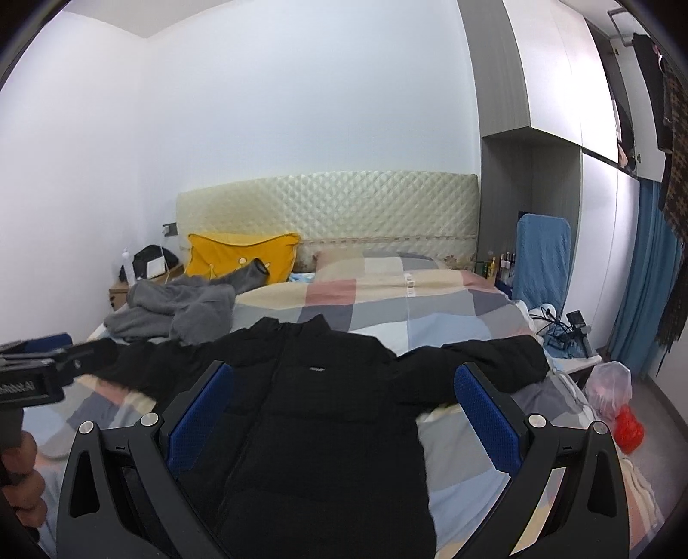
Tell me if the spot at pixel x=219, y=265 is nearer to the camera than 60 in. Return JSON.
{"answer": true}
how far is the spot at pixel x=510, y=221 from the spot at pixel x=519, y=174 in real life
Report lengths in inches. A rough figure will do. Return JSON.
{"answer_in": 11}
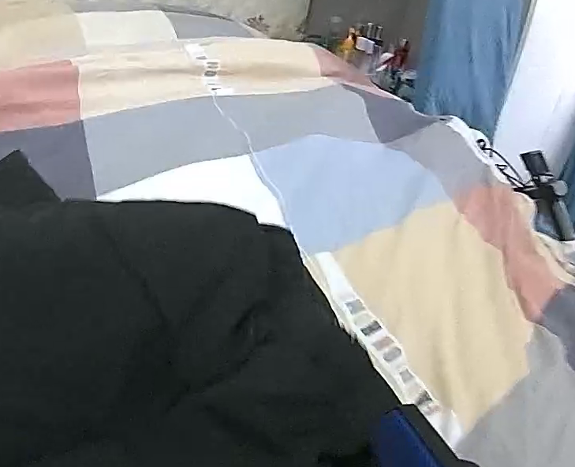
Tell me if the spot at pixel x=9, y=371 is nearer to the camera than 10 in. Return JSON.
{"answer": true}
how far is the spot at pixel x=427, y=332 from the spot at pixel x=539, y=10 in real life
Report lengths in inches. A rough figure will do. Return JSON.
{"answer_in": 42}
